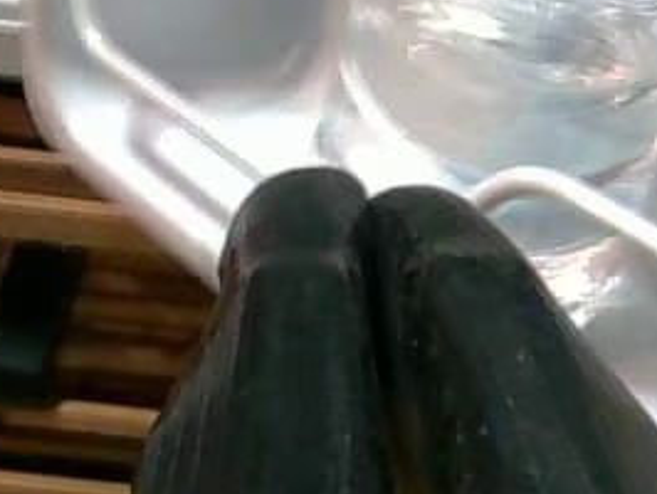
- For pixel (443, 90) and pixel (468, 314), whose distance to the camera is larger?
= pixel (443, 90)
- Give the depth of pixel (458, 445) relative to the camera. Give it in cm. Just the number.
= 6.2
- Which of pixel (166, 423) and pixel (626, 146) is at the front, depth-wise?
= pixel (166, 423)
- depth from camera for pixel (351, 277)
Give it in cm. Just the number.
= 7.6
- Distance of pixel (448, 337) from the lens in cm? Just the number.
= 6.7
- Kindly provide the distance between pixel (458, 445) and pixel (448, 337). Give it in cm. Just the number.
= 0.8
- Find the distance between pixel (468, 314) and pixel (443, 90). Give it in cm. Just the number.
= 8.5
